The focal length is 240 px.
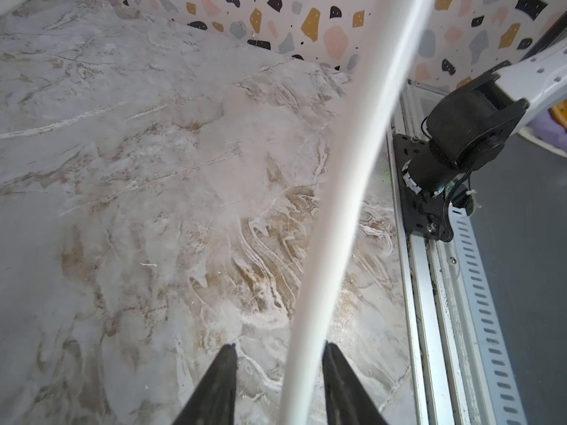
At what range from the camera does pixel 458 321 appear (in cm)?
30.1

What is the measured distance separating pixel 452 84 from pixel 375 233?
1.596 feet

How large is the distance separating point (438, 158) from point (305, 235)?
216 mm

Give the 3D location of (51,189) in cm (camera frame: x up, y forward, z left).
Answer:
(2.5, 28.1, 27.5)

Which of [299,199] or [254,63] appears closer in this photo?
[299,199]

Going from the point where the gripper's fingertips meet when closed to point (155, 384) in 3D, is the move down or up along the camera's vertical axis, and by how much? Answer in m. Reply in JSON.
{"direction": "down", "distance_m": 0.092}

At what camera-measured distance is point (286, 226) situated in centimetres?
32.1

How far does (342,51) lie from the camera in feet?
1.869

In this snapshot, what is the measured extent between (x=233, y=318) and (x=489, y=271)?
375 millimetres

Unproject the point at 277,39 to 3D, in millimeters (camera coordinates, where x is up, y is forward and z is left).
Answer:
(374, 568, 14)

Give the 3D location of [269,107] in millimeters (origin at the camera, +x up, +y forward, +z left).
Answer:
(176, 437, 26)

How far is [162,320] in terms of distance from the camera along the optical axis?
0.237 meters

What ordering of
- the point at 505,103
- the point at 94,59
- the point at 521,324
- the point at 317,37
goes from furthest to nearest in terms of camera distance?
the point at 317,37, the point at 94,59, the point at 521,324, the point at 505,103

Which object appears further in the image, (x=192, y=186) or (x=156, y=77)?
(x=156, y=77)

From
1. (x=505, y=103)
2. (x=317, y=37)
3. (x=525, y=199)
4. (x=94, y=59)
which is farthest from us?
(x=317, y=37)

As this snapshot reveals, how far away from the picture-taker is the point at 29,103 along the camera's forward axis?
1.101ft

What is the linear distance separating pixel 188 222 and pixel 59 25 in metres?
0.447

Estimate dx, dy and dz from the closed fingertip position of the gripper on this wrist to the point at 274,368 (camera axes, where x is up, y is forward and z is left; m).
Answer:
(-0.094, 0.143, 0.008)

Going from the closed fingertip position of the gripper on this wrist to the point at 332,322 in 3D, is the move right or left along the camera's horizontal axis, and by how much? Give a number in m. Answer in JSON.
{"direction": "right", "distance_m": 0.057}

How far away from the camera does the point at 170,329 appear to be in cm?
23.5

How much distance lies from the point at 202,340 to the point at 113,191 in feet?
0.667

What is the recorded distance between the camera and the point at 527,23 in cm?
49.4

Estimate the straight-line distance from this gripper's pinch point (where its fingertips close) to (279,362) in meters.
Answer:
0.172

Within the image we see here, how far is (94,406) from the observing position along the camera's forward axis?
0.195 metres

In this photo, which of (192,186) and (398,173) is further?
(398,173)

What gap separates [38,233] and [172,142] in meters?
0.183

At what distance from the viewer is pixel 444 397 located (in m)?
0.256
